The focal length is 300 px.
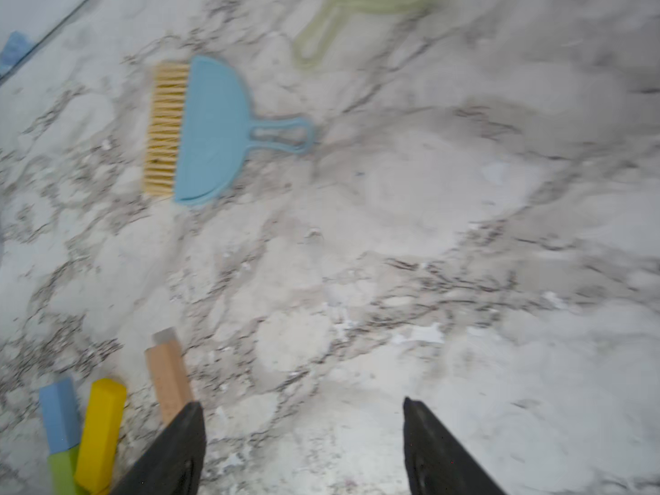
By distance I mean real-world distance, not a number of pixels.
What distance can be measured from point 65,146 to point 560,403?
18.45 inches

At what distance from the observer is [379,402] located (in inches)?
8.63

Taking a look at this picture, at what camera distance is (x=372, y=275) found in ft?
0.733

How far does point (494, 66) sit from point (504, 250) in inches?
4.37

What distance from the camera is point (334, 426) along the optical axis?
8.87 inches

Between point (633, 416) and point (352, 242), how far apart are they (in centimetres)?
18.1

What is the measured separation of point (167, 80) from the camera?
25.9cm

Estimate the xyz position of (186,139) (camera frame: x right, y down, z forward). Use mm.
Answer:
(-125, -87, 252)

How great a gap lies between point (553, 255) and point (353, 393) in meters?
0.152

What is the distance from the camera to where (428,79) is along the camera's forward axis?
0.220 meters

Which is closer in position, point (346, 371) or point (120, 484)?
point (120, 484)

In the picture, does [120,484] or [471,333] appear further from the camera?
[471,333]

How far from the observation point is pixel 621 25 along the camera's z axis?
0.651ft

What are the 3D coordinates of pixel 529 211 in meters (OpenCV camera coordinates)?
(0.122, -0.021, 0.205)

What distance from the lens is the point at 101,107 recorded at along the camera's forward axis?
0.285 m

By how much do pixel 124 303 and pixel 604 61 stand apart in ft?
1.293

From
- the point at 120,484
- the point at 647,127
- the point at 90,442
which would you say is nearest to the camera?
the point at 120,484

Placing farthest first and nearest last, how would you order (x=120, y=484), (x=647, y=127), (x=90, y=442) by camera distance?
(x=90, y=442) → (x=647, y=127) → (x=120, y=484)

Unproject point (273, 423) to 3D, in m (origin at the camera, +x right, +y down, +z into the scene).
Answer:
(-0.045, 0.129, 0.235)

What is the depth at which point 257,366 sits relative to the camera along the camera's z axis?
0.786ft

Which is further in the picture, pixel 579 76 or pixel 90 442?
pixel 90 442

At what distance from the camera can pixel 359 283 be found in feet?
0.738

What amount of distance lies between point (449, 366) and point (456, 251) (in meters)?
0.070
